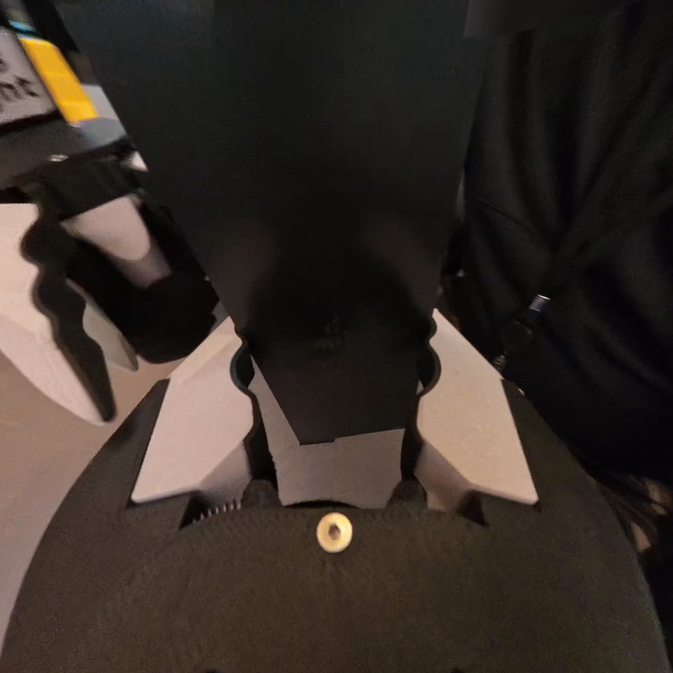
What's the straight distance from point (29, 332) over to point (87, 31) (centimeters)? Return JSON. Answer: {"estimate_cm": 6.8}
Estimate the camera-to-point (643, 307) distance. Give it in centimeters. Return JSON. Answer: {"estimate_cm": 20.7}
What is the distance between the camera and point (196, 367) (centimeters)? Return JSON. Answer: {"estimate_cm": 9.2}
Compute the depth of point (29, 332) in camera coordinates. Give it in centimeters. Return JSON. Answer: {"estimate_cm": 7.3}
